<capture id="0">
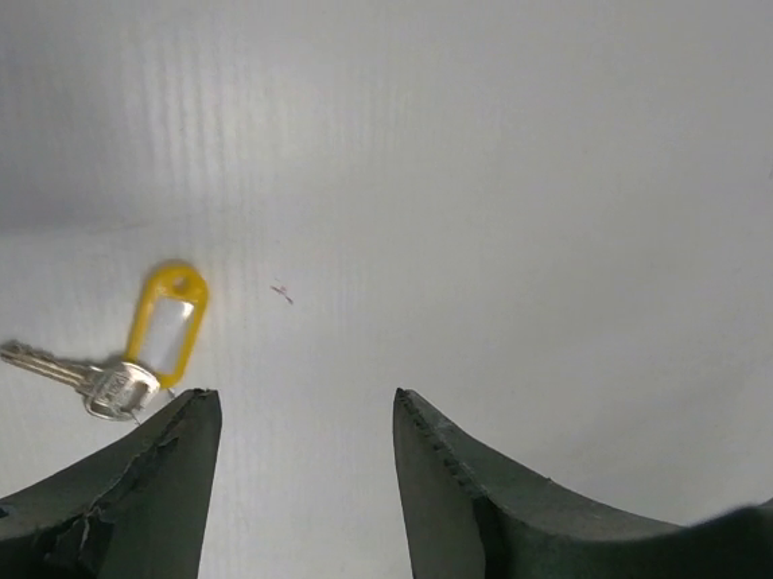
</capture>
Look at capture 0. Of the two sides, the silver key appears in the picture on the left.
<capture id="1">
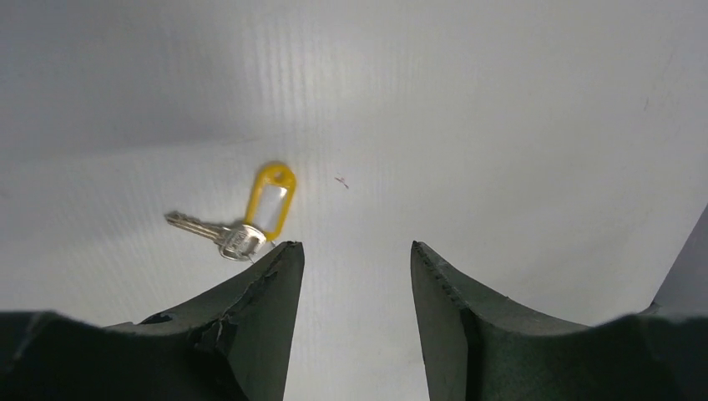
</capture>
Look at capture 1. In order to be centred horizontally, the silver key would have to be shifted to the right.
